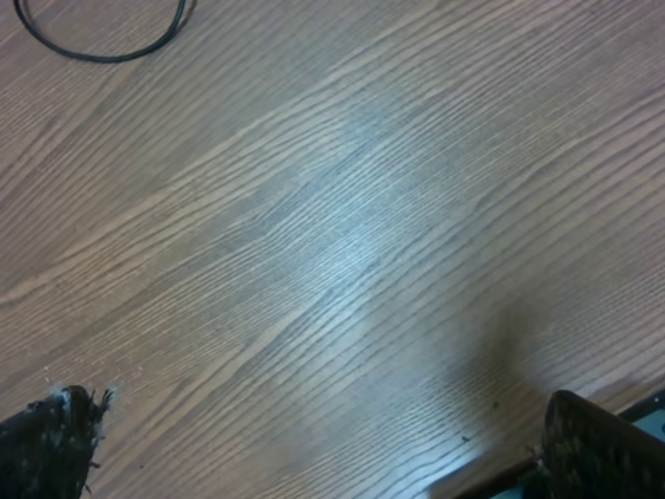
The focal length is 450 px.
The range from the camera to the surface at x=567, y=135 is 36 cm.
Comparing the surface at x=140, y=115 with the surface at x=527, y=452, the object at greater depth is the surface at x=140, y=115.
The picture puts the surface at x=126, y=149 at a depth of 42 cm.
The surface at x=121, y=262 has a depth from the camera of 42 cm.
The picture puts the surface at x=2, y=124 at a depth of 44 cm.
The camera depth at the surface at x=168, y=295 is 41 cm.
